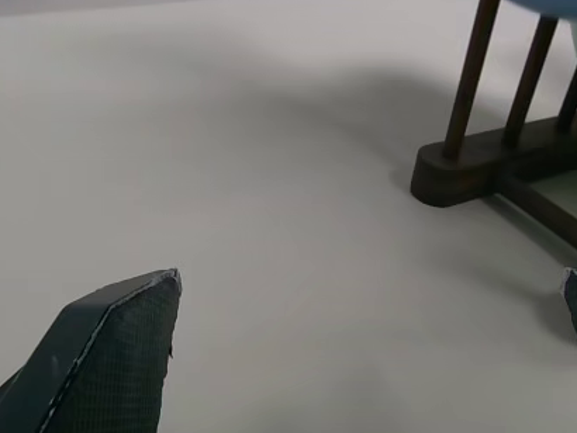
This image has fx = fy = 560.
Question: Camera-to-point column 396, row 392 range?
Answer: Approx. 154 mm.

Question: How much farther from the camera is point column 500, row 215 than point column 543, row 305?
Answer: Approx. 47 mm.

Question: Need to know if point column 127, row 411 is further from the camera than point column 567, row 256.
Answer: No.

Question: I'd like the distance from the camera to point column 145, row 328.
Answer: Approx. 86 mm.

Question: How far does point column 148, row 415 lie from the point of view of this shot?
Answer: Approx. 85 mm.

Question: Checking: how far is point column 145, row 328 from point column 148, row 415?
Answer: Approx. 13 mm.

